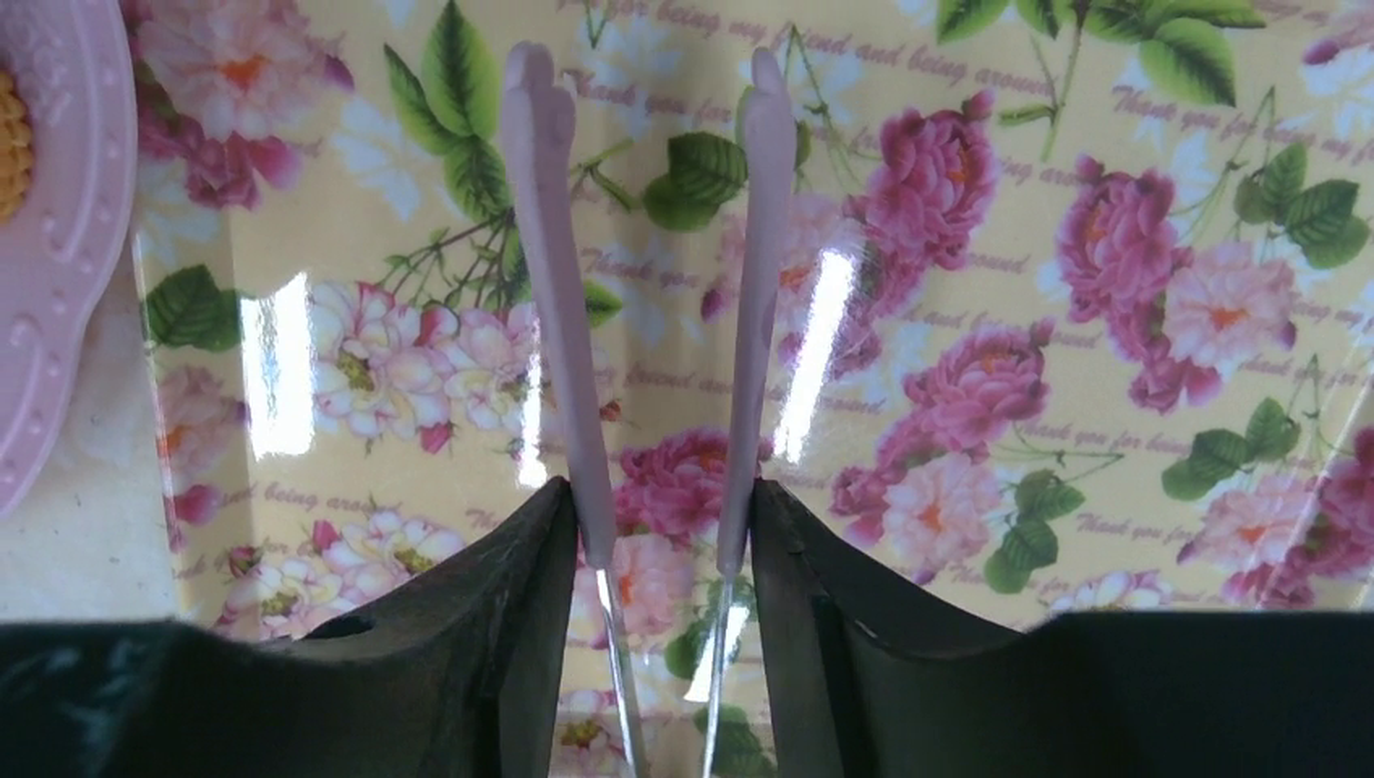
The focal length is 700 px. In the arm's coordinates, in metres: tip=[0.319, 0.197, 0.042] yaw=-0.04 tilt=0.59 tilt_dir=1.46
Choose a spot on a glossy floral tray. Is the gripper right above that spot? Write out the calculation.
Glossy floral tray: pixel (1066, 417)
Spot straight below the gripper: (665, 453)
Error right in the image ~ 0.099 m
Error up in the image ~ 0.008 m
Image right, in the arm's axes = (cos(yaw), sin(yaw)) = (cos(-0.04), sin(-0.04)) = (0.999, -0.040)
Image up, in the arm's axes = (-sin(yaw), cos(yaw)) = (0.040, 0.999)
Move = error right * image right + error up * image up = 0.099 * (0.999, -0.040) + 0.008 * (0.040, 0.999) = (0.099, 0.004) m
New position = tip + move = (0.319, 0.197) + (0.099, 0.004) = (0.418, 0.201) m
Distance to move = sqrt(0.099**2 + 0.004**2) = 0.099 m
Lined up (within 0.02 m)? 0.099 >= 0.02, so no
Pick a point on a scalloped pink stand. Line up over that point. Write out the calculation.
Scalloped pink stand: pixel (64, 44)
Spot straight below the gripper: (665, 453)
Error right in the image ~ -0.110 m
Error up in the image ~ 0.086 m
Image right, in the arm's axes = (cos(yaw), sin(yaw)) = (cos(-0.04), sin(-0.04)) = (0.999, -0.040)
Image up, in the arm's axes = (-sin(yaw), cos(yaw)) = (0.040, 0.999)
Move = error right * image right + error up * image up = -0.110 * (0.999, -0.040) + 0.086 * (0.040, 0.999) = (-0.106, 0.090) m
New position = tip + move = (0.319, 0.197) + (-0.106, 0.090) = (0.213, 0.287) m
Distance to move = sqrt((-0.106)**2 + 0.090**2) = 0.139 m
Already lined up (within 0.02 m)? 0.139 >= 0.02, so no
